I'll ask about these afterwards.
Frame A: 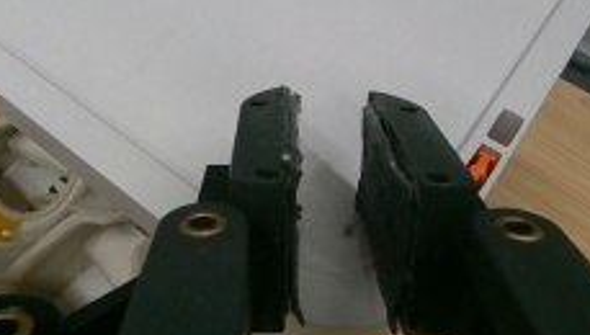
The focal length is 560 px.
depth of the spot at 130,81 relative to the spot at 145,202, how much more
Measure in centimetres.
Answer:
Approx. 2.1 centimeters.
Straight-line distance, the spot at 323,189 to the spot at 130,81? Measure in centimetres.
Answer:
Approx. 5.5 centimeters.
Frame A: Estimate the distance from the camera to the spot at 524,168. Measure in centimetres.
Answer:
Approx. 32.6 centimeters.
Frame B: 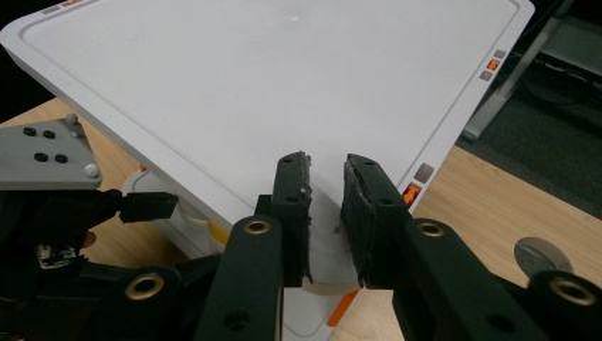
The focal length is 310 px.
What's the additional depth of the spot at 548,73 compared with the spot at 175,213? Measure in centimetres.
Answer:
Approx. 123.6 centimeters.
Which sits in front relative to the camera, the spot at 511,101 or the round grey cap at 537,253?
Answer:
The round grey cap at 537,253.
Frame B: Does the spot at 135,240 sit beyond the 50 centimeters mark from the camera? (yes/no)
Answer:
No.
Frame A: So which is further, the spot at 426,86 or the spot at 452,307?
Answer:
The spot at 426,86.
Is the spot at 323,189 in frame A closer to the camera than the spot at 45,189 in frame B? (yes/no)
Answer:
Yes.
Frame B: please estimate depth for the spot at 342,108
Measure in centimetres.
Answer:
Approx. 14.7 centimeters.
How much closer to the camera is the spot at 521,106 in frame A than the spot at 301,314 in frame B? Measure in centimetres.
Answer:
11.2 centimeters.
